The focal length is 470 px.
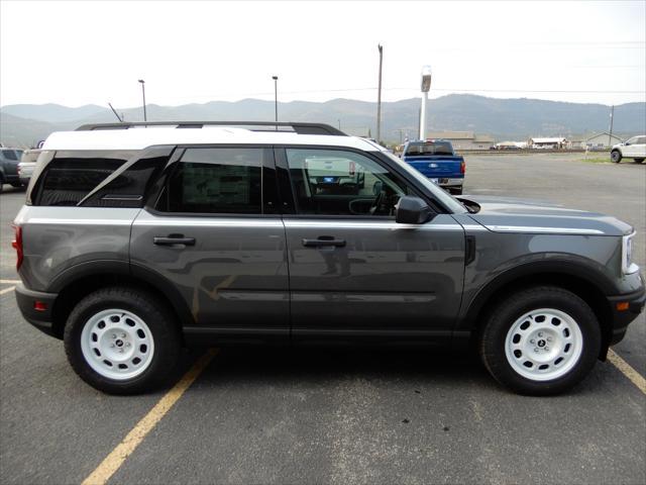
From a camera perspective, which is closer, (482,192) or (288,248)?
(288,248)

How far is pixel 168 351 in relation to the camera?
3.26 m

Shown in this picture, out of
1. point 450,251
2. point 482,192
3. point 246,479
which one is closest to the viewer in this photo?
point 246,479

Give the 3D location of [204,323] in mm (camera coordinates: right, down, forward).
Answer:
(-804, 551, 3217)

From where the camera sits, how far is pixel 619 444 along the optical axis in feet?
8.86

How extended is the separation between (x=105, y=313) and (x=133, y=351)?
1.05 ft

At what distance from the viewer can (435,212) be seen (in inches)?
122

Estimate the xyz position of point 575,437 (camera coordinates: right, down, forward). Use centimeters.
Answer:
(148, 114, 278)

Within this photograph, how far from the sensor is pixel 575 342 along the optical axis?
3180 mm

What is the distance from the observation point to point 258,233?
3.06 meters

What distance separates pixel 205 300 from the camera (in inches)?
124

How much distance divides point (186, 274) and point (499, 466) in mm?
2158

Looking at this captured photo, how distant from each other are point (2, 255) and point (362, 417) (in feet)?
23.5

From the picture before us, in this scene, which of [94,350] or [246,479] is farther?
[94,350]

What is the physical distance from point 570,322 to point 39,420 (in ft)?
11.4

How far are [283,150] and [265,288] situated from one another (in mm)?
934

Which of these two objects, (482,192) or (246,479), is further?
(482,192)

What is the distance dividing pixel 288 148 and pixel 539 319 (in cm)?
205

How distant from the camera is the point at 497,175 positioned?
2414 centimetres

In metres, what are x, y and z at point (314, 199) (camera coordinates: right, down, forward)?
(-0.06, -0.29, 3.26)

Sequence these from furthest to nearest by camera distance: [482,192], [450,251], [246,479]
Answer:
[482,192] → [450,251] → [246,479]

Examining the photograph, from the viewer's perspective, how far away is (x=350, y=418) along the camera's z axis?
117 inches

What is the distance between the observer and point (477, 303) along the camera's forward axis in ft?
10.1
